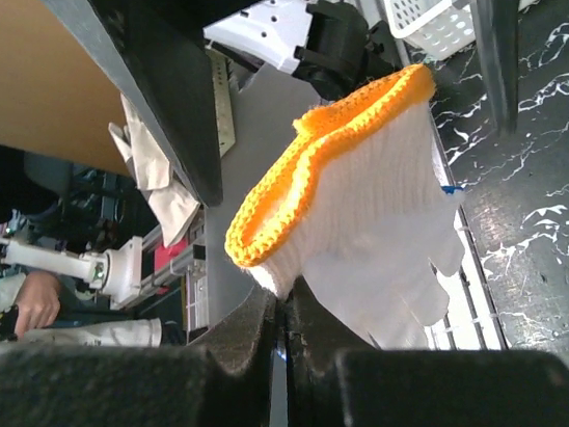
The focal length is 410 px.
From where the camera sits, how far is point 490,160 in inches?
15.86

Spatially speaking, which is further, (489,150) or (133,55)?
(489,150)

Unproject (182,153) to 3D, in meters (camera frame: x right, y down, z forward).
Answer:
(-0.034, -0.020, 0.135)

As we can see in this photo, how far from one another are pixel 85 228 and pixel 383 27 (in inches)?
98.82

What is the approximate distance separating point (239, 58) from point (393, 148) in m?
0.752

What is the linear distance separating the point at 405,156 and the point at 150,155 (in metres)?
0.717

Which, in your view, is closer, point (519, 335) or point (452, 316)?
point (519, 335)

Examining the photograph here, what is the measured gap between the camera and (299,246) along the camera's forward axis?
0.111 meters

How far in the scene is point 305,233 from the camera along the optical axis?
11.1 centimetres

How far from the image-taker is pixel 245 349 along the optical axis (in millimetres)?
73

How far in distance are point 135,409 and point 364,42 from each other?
0.471m

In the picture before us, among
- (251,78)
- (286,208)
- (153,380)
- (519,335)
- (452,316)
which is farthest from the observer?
(251,78)

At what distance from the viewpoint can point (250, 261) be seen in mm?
100

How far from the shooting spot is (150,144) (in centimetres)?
78.2

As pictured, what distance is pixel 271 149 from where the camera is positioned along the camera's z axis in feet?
2.314

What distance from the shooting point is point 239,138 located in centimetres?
79.9

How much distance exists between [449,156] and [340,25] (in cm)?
18.0

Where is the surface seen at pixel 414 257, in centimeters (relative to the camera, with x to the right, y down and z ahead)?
(5.1, 1.7, 16.0)

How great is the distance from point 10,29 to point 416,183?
3.845 feet

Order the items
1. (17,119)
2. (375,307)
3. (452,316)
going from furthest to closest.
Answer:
(17,119), (452,316), (375,307)

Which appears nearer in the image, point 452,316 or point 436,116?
point 452,316

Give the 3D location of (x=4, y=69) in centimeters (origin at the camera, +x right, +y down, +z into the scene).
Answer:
(-73.5, -37.9, 107.7)

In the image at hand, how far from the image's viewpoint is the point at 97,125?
53.75 inches
